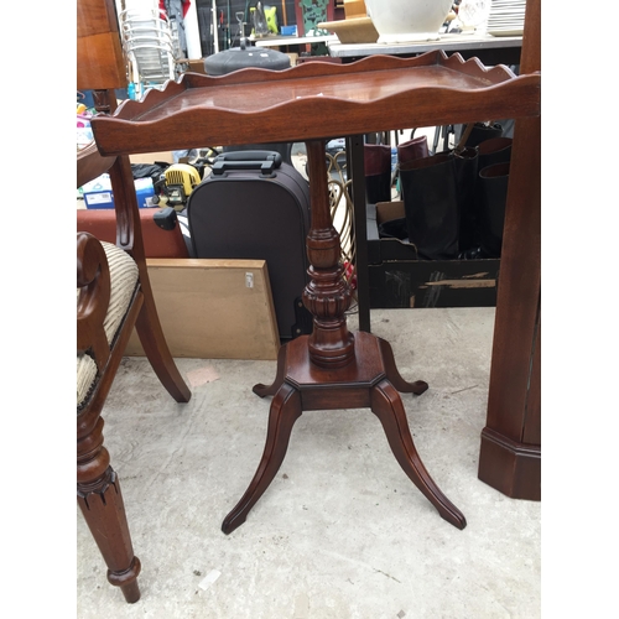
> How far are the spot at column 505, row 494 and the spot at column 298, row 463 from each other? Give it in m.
0.4 metres
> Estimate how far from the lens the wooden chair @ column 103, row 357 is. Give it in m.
1.3 metres
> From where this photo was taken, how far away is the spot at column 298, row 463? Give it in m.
1.6 metres
